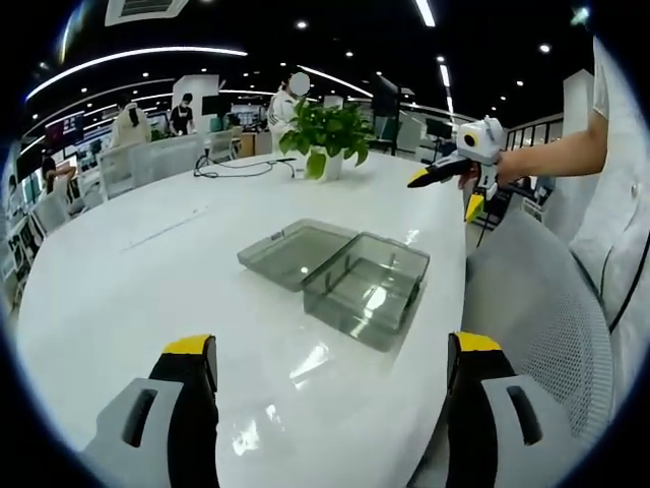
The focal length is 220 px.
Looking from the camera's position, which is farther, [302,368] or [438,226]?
[438,226]

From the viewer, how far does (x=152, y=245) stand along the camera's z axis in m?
0.323

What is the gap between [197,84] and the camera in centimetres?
323.8

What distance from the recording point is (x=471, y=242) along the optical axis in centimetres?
206.9

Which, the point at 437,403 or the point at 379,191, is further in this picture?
the point at 379,191

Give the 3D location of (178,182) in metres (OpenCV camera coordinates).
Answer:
(-0.631, -0.249, 0.700)

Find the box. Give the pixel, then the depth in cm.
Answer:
(366, 290), 28.9 cm

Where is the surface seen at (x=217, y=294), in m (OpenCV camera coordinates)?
(-0.151, 0.069, 0.253)

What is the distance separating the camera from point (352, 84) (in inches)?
171.38

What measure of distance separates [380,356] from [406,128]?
579.9 cm

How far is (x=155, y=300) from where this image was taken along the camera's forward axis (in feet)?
0.716

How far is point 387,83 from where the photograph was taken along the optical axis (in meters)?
1.655

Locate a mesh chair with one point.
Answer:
[548, 325]

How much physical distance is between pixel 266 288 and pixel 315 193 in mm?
406

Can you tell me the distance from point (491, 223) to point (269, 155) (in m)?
2.957

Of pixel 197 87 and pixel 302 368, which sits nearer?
pixel 302 368

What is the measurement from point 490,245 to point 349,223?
12.00 inches

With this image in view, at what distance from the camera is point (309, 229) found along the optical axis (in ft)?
1.245

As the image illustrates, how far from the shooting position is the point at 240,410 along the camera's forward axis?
13.4cm
